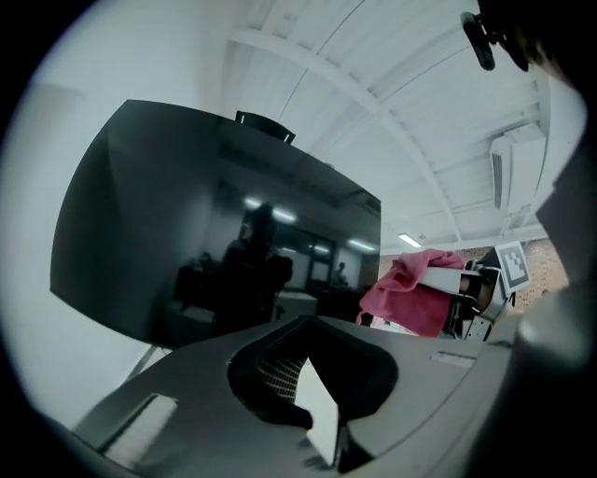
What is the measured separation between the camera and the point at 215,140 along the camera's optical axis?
32.0cm

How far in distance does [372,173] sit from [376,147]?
1.551 feet

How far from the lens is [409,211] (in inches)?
97.66

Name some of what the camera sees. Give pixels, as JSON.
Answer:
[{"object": "pink cloth", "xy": [410, 288]}, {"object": "TV screen", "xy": [187, 233]}]

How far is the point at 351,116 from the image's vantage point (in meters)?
1.170

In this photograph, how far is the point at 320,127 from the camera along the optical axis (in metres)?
1.398

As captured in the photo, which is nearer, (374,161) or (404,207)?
(374,161)

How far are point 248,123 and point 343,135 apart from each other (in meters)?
1.451

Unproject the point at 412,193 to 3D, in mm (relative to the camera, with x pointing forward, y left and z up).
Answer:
(1998, -1958, 793)

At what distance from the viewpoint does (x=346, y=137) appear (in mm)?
1447

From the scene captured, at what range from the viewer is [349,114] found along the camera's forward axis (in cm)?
115.7

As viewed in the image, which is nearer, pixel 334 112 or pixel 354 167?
pixel 334 112

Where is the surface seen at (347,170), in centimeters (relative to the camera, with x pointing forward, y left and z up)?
(197.5, -73.1, 106.0)

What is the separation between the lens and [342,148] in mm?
1621

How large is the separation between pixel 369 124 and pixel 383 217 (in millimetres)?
2237

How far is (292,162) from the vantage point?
435 millimetres

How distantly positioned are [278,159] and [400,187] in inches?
94.93

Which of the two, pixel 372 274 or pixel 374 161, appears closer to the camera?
pixel 372 274
